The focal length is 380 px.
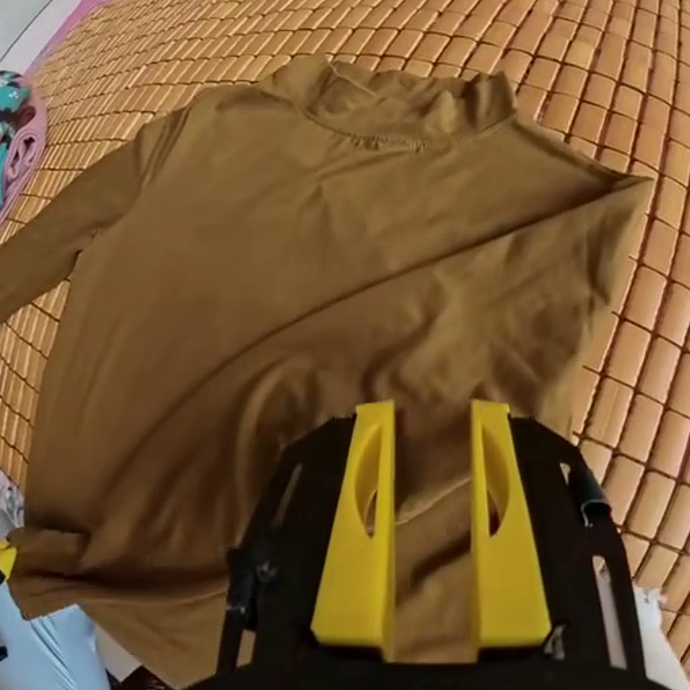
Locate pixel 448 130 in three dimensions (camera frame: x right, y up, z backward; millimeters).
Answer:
(74, 175, -277)

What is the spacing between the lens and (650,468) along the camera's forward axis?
0.611ft

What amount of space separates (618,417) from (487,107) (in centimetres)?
26.0

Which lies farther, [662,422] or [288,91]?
[288,91]

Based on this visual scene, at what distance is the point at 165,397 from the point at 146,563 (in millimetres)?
163

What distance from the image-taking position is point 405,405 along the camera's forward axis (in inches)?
9.47

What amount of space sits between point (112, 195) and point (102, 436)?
27.2 cm

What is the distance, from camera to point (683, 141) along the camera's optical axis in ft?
0.696

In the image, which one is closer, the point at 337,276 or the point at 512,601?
the point at 512,601

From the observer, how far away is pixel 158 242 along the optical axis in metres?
0.365

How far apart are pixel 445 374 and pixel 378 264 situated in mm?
95

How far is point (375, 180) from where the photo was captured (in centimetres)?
29.0

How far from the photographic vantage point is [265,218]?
320 millimetres

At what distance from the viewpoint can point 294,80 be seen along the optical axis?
0.337 meters

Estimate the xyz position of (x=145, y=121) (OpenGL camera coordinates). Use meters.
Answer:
(-0.270, 0.292, -0.430)

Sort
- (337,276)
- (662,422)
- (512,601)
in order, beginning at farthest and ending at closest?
(337,276), (662,422), (512,601)

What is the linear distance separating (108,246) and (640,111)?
1.768 feet

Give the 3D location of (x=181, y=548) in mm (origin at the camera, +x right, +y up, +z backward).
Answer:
(-154, -172, -299)

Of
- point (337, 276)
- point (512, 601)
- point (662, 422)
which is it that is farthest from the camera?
point (337, 276)

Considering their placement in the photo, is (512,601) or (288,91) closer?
(512,601)

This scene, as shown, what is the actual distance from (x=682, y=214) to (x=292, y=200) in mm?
311

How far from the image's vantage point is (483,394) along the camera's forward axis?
22.3 centimetres

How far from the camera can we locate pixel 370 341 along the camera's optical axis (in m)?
0.262
